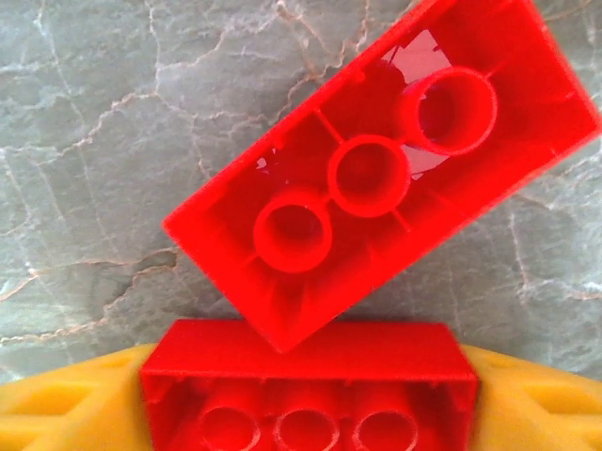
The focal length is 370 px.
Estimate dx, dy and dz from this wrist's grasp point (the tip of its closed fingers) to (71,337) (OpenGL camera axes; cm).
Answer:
(-6.2, 0.5, -0.2)

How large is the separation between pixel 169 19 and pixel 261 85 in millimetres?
23

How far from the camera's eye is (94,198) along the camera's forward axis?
8.5 cm

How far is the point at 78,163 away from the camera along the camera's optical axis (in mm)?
83

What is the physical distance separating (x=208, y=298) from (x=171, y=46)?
57mm

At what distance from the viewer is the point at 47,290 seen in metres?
0.092

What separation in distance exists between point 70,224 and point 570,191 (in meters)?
0.114

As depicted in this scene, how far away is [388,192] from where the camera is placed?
2.38 inches

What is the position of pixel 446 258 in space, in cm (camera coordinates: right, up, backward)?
(3.3, -0.8, -8.5)

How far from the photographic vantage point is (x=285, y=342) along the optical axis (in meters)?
0.066

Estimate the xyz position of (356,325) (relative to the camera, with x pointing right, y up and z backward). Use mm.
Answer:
(12, -24, -85)

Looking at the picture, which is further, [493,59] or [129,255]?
[129,255]

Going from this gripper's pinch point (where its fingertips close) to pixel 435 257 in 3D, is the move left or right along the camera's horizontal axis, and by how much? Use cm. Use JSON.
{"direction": "right", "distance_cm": 3.0}

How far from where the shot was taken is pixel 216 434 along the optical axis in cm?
7.1

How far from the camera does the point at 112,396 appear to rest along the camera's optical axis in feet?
0.214

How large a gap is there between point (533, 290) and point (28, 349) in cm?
12.9

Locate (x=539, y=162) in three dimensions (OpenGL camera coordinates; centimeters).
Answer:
(3.6, 0.9, -5.6)

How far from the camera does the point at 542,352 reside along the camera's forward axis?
90mm

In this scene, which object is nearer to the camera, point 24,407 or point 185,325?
point 24,407

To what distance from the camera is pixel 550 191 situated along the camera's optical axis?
80 millimetres

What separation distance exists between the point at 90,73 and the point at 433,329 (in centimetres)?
9.4

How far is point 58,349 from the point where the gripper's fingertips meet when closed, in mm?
66

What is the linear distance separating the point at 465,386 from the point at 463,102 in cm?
5.4
